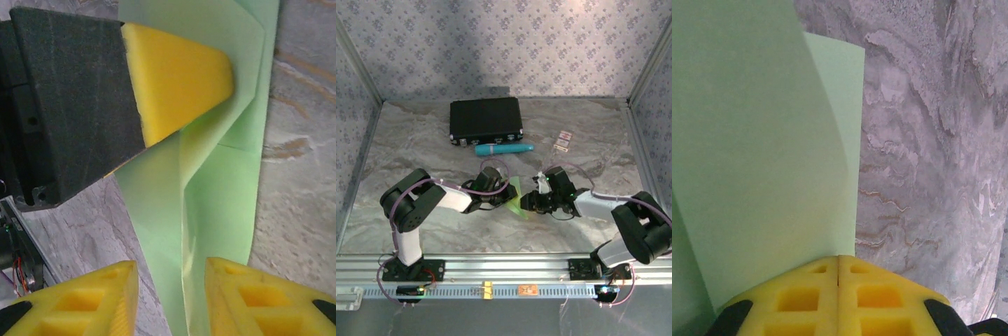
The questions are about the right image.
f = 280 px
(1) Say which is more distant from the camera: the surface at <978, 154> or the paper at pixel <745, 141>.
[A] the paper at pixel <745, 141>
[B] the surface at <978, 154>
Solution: B
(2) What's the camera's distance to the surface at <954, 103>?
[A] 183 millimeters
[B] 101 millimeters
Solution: A
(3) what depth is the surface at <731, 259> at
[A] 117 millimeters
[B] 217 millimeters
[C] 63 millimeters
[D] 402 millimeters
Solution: C
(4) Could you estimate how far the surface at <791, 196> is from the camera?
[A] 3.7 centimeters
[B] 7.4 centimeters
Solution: B
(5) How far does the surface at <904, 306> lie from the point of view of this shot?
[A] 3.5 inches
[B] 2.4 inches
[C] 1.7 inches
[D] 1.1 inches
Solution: B
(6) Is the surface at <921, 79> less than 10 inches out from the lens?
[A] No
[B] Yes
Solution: B
